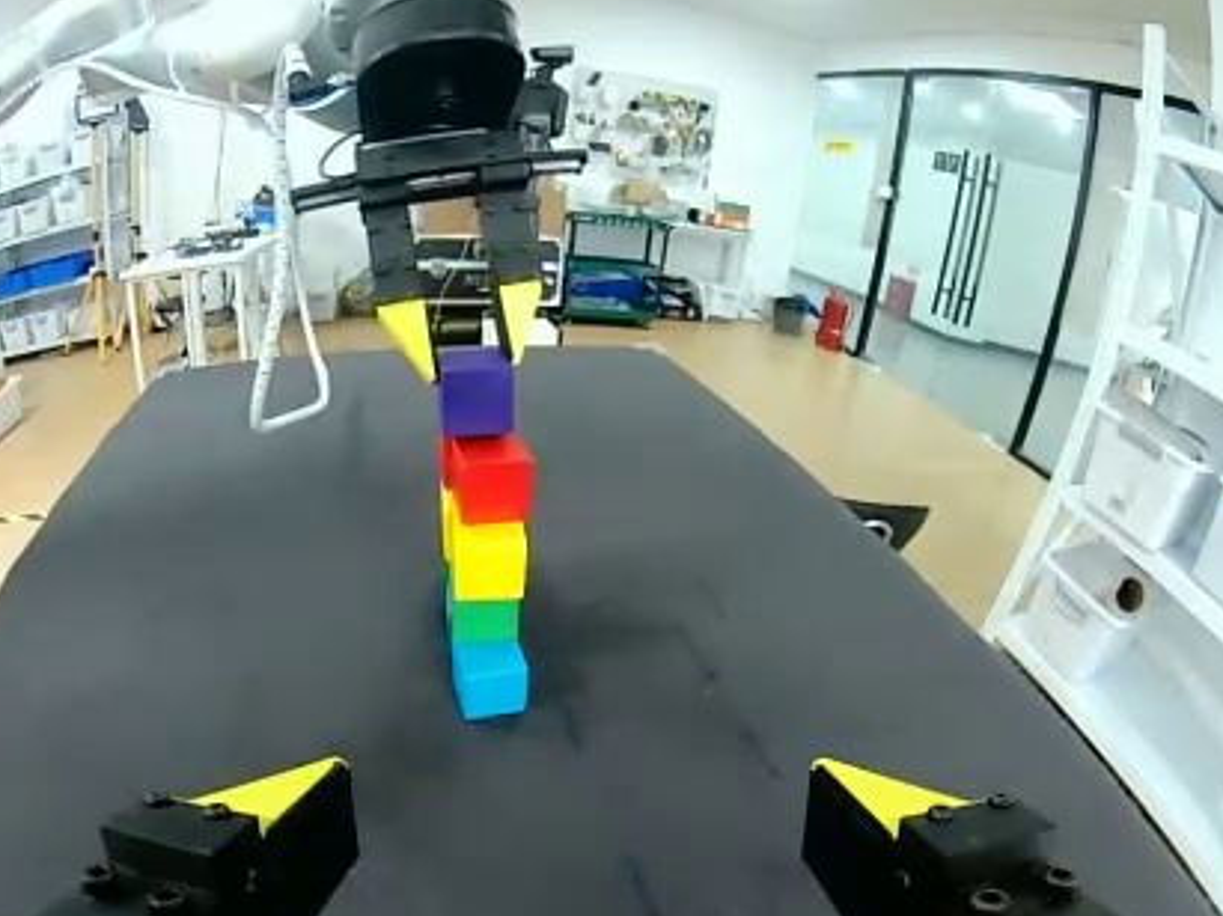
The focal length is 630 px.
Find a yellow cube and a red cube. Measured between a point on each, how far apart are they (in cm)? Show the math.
Yellow cube: pixel (486, 554), depth ~ 25.9 cm
Red cube: pixel (486, 468), depth ~ 25.3 cm
Gap in the image plane ~ 3.5 cm
Depth gap = 25.9 - 25.3 = 0.6 cm
Total distance = sqrt(gap in the image plane**2 + depth gap**2) = sqrt(3.5**2 + 0.6**2) = 3.6 cm
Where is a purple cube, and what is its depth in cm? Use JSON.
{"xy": [474, 376], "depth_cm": 24.8}
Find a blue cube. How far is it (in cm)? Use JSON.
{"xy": [486, 667], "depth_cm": 27.7}
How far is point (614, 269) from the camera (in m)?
4.255
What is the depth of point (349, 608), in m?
0.341
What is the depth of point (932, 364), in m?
3.786
